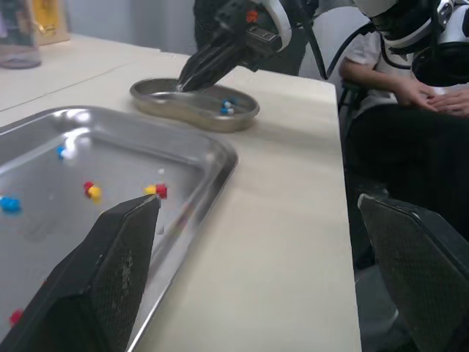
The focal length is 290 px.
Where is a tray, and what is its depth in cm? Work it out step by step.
Position in the image: (170, 108)
Edges: (133, 96), (256, 114)
Span in the image = √((256 − 133)² + (114 − 96)²) = 124 px
Real span ≈ 15.6 cm
Distance from the camera = focal length × real span ÷ span in the image = 290 × 15.6 ÷ 124 = 36.5 cm
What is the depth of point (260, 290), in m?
0.18
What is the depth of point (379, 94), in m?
1.00
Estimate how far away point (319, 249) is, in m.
0.22
